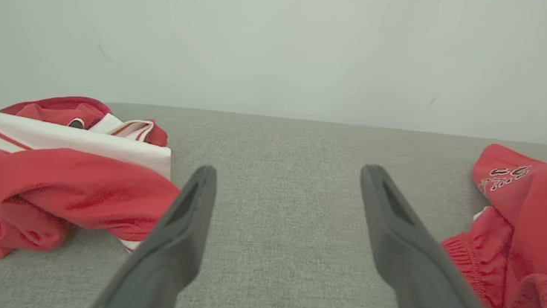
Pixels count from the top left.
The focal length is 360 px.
**Question:** Which is further off, pixel <94, 152> or pixel <331, 34>?
**Answer:** Pixel <331, 34>.

**Question:** For the log: distance between pixel <47, 169> and pixel <261, 241>?
**Answer:** 14.5 centimetres.

**Question:** I'd like the distance from the camera to pixel <235, 157>.
**Answer:** 36.6 centimetres.

**Question:** Where along the depth axis is pixel <47, 169>, counting from the camera?
**Answer:** 21.4 centimetres.

**Question:** Is pixel <258, 152> in front of pixel <261, 241>, as seen from the camera? True or false?
**Answer:** False.

**Question:** Need depth of pixel <431, 68> from the camera.
**Answer:** 61.7 centimetres.

**Question:** What distance is there between pixel <331, 34> and pixel <258, 152>?
**Answer:** 31.7 centimetres.

